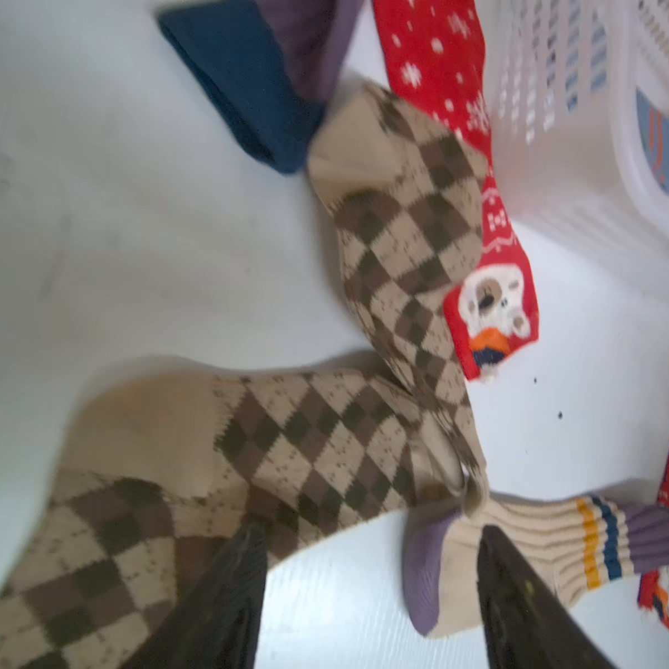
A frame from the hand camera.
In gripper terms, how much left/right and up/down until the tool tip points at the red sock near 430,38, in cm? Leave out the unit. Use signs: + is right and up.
(3.5, 13.2)

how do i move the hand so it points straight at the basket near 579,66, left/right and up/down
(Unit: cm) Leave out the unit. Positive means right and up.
(9.8, 11.3)

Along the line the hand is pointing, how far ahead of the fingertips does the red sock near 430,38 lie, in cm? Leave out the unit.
20.4

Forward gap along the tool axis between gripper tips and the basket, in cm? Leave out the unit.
14.6

